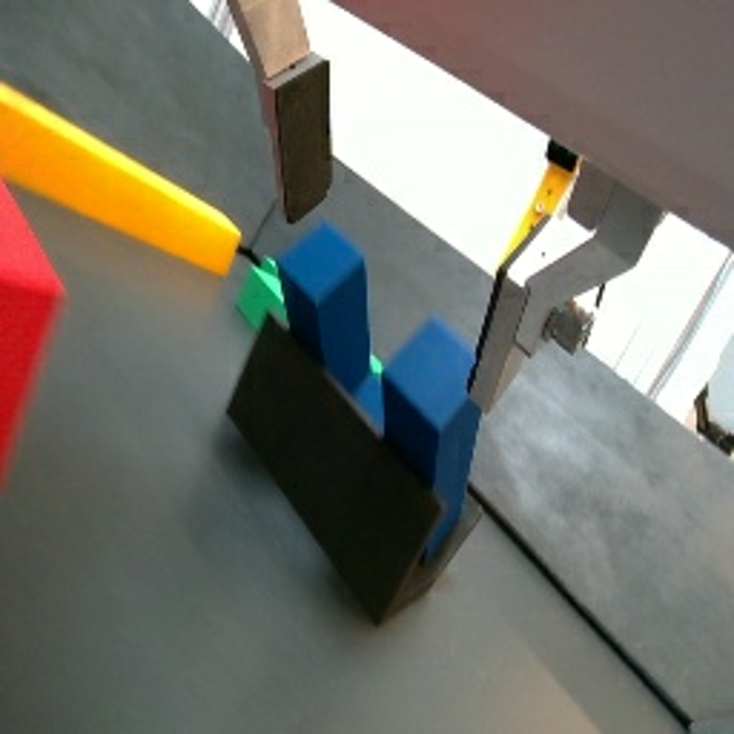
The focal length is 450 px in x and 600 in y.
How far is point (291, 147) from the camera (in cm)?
14.2
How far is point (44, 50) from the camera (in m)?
0.372
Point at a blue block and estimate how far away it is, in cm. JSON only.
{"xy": [325, 276], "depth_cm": 20.1}
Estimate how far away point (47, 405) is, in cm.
16.5
